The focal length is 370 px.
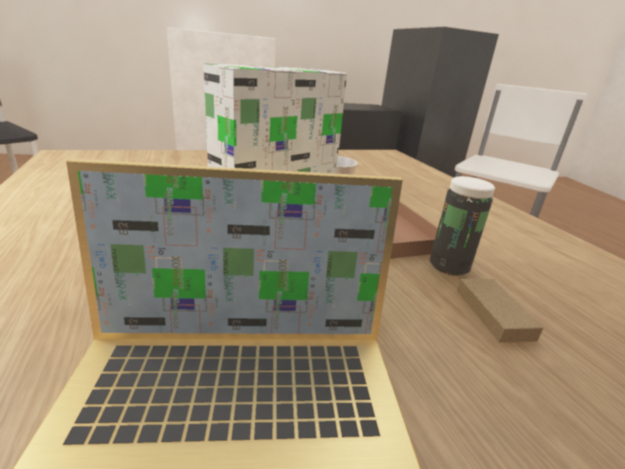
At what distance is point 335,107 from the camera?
465 millimetres

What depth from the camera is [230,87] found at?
0.357 metres

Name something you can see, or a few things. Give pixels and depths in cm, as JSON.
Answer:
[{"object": "box", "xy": [499, 311], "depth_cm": 49.0}, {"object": "jar", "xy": [461, 225], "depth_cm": 56.7}, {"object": "laptop", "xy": [229, 323], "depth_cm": 40.9}]

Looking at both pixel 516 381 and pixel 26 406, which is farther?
pixel 516 381

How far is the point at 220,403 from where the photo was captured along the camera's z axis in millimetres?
342

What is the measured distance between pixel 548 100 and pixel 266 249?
82.09 inches

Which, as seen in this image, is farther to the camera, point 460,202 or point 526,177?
point 526,177

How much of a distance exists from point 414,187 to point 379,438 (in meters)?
0.802

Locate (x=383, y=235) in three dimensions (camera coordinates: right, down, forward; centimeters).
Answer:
(7.6, 0.1, 39.0)

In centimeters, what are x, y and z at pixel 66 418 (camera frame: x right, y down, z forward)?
(-21.1, 15.8, 31.6)

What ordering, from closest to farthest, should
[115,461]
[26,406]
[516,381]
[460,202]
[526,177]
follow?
[115,461] → [26,406] → [516,381] → [460,202] → [526,177]

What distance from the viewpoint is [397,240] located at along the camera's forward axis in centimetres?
70.6

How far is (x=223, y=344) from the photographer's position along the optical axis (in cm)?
41.0

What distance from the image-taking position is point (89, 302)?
15.18 inches

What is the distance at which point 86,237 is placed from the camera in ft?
1.185

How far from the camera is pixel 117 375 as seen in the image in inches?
14.18

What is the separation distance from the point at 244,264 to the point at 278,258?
37mm

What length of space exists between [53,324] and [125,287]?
0.131m
